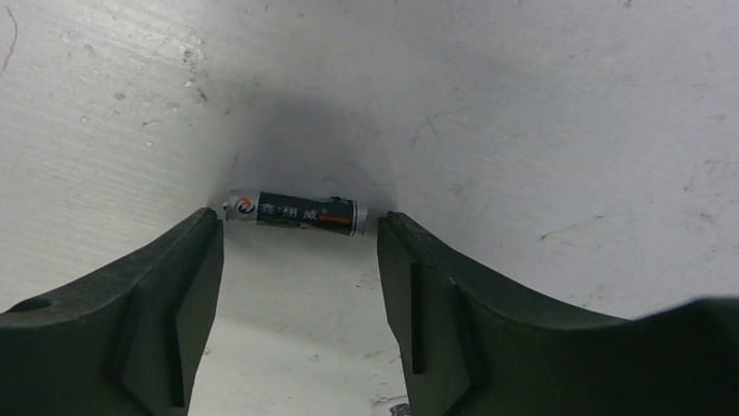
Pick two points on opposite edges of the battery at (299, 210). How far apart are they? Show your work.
Real size ≈ 4.4 cm
Opposite edges: (226, 202), (366, 219)
Size in pixels = √((366 − 226)² + (219 − 202)²) = 141 px
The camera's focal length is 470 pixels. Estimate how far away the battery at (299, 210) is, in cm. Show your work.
Depth = focal length × real size ÷ size in pixels = 470 × 4.4 ÷ 141 = 14.7 cm
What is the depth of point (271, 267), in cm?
16.0
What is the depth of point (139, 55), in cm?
12.6
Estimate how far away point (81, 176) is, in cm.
14.4
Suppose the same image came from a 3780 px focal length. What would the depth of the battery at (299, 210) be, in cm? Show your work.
Depth = focal length × real size ÷ size in pixels = 3780 × 4.4 ÷ 141 = 118.0 cm
